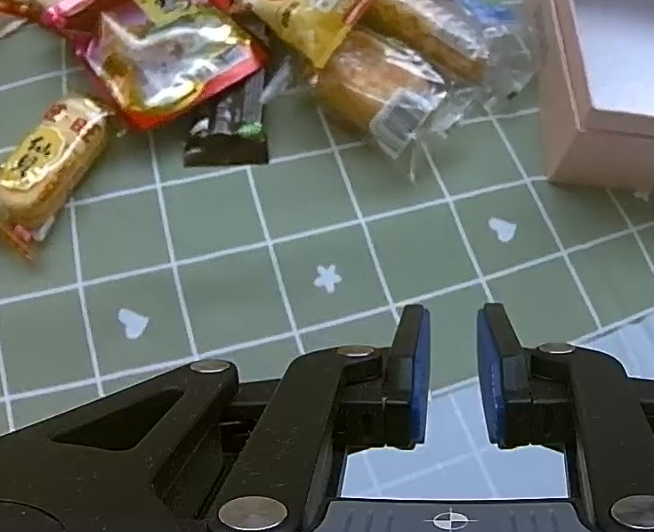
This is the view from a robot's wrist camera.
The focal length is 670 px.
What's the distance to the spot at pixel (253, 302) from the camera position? about 33 centimetres
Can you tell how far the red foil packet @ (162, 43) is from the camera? about 37 centimetres
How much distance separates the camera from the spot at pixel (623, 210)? about 36 centimetres
